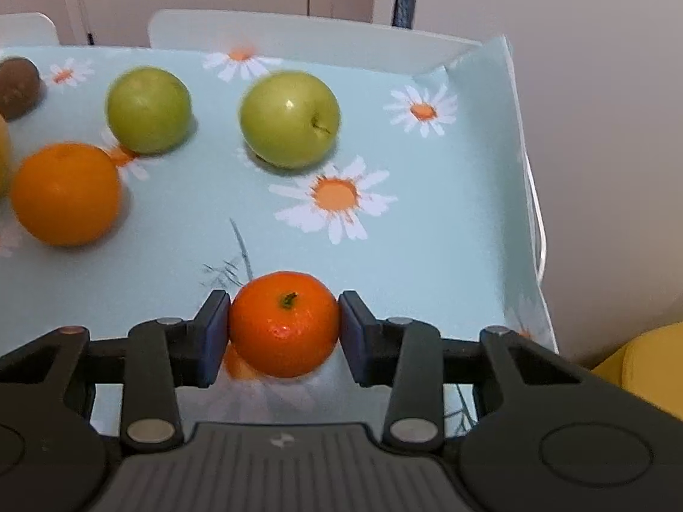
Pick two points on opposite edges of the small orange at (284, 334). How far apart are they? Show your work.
True span ~ 3.3 cm
Endpoints: (284, 271), (284, 377)
Span in the image = 377 - 271 = 106 px
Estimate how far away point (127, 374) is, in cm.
7.3
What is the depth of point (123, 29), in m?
1.352
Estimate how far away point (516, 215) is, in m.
0.194
